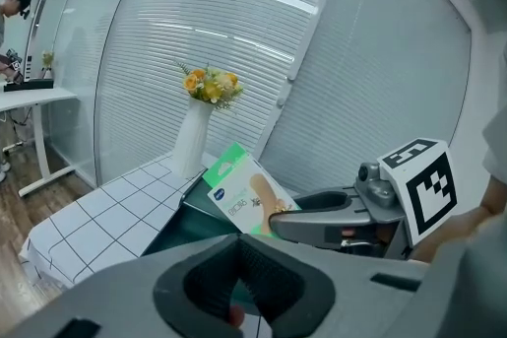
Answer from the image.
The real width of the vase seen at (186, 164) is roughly 77 millimeters.
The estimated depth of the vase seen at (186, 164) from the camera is 431 millimeters.
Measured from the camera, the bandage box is 167 millimeters away.
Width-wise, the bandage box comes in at 92 millimeters.
